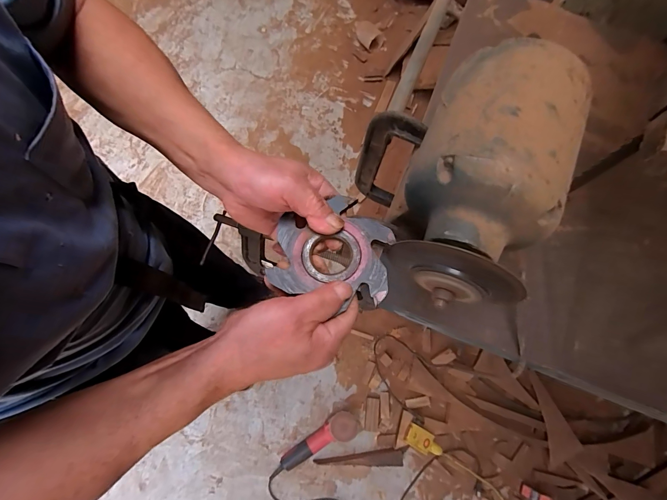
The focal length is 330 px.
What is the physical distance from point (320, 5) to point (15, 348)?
1985mm

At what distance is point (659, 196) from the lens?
18.82 inches

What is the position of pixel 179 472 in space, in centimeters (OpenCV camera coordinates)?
(-51.8, 74.7, 109.9)

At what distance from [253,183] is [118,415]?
0.20 m

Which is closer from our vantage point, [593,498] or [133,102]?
[133,102]

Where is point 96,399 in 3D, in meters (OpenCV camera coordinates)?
(-0.182, 0.115, 0.251)

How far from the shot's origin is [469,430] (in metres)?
1.11

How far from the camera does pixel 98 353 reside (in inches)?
15.76

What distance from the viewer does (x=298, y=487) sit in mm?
1084

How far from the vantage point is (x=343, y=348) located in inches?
48.91

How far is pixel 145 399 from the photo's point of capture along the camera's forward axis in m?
0.24

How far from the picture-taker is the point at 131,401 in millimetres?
244

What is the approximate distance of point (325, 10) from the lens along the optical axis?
66.15 inches

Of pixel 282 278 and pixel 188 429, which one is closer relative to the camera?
pixel 282 278

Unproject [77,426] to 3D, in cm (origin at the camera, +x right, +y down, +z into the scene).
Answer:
(-18.7, 12.9, 23.9)

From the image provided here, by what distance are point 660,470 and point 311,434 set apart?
1.23 metres

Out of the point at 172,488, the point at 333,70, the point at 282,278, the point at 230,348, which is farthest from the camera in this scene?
the point at 333,70

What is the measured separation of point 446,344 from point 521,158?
107.2 cm

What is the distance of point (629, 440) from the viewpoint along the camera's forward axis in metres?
1.18

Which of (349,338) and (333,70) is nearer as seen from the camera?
(349,338)

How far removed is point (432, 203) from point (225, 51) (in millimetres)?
1723

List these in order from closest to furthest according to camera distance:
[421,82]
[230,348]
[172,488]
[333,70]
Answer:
[230,348] → [172,488] → [421,82] → [333,70]

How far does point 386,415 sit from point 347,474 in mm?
233
